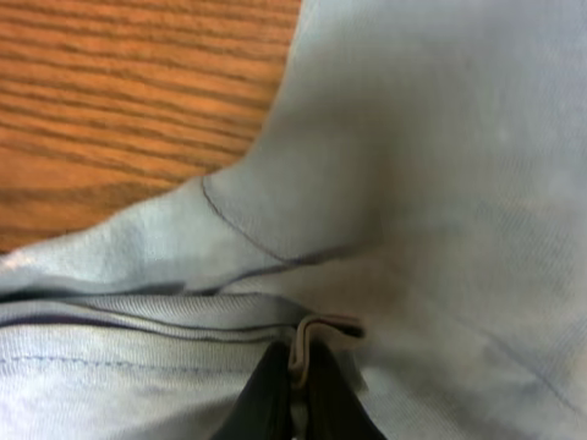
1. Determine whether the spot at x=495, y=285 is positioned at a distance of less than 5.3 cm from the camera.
no
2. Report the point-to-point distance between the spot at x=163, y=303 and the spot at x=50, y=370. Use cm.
3.8
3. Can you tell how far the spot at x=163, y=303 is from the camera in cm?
10.6
